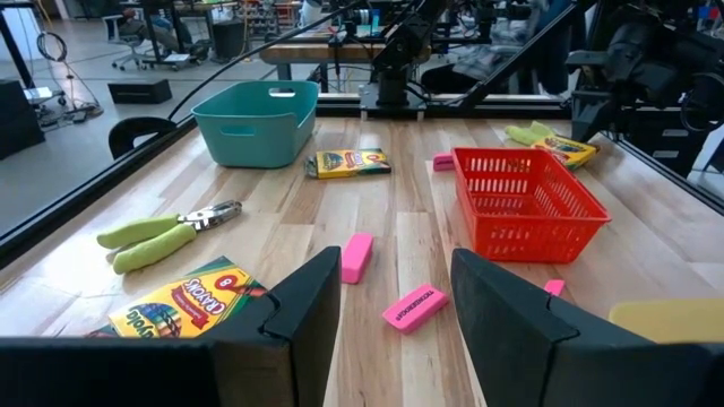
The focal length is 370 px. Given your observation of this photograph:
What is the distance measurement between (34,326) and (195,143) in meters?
0.42

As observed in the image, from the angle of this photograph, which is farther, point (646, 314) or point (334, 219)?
point (334, 219)

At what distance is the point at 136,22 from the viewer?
3.93m

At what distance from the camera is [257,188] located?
1.658 ft

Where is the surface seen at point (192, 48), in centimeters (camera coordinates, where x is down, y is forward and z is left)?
(-175.4, 402.4, 190.4)

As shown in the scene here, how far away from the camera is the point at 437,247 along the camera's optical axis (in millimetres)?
383

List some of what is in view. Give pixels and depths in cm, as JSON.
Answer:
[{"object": "crayon box", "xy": [187, 300], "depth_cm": 28.9}]

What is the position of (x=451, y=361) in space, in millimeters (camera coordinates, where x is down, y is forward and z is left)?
(111, 260, -62)

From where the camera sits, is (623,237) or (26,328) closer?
(26,328)

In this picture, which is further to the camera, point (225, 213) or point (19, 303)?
point (225, 213)

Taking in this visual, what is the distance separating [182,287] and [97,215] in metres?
0.24

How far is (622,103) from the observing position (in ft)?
1.80

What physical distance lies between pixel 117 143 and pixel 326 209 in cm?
45.3

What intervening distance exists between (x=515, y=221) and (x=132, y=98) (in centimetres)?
377.0

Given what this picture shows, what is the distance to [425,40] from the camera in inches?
25.74

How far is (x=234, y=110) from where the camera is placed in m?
0.68

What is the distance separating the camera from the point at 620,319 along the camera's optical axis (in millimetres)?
226

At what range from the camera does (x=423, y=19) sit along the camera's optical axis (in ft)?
2.08
